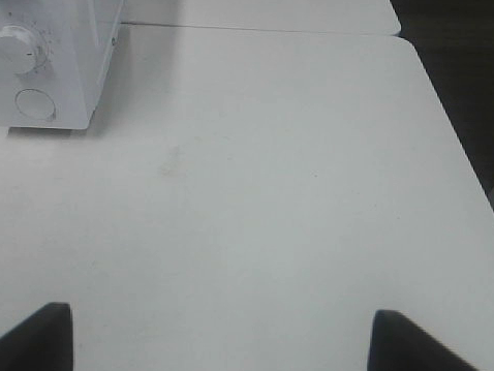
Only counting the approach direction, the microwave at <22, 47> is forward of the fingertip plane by 358 millimetres.
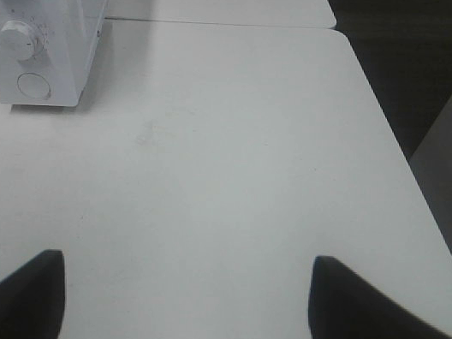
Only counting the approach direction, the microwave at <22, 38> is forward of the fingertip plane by 358 millimetres.
